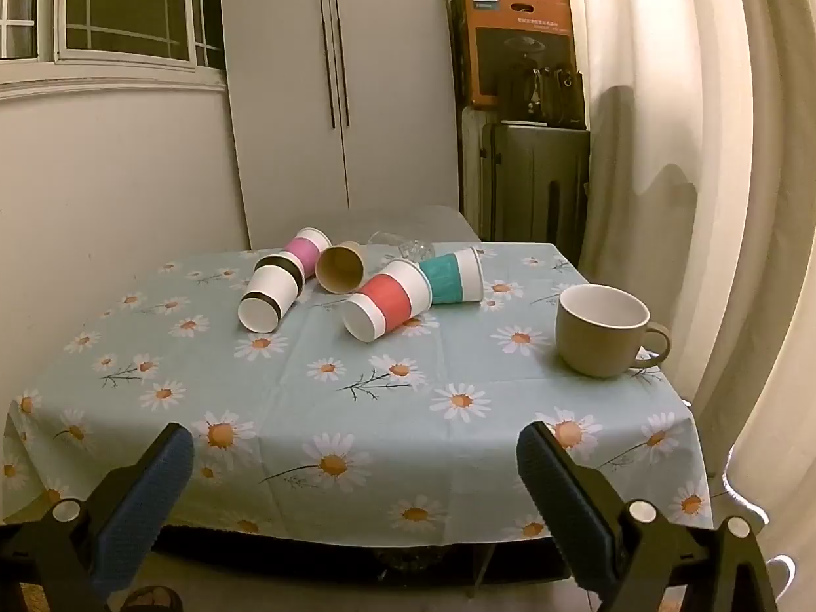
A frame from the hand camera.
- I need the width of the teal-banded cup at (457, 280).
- 67 millimeters
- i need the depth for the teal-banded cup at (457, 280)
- 485 millimeters
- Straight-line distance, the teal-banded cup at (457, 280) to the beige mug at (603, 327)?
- 205 millimeters
